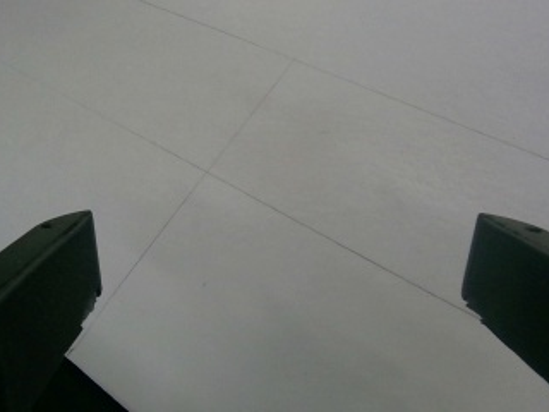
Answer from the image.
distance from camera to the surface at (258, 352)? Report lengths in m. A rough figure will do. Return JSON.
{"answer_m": 0.16}

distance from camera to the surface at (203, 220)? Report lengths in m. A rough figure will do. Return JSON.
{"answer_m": 0.19}

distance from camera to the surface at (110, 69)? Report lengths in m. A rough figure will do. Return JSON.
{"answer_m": 0.23}

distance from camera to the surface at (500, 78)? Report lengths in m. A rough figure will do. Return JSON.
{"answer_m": 0.22}

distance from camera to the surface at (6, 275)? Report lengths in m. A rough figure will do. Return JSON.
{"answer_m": 0.06}

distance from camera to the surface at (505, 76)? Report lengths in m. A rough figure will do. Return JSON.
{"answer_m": 0.22}

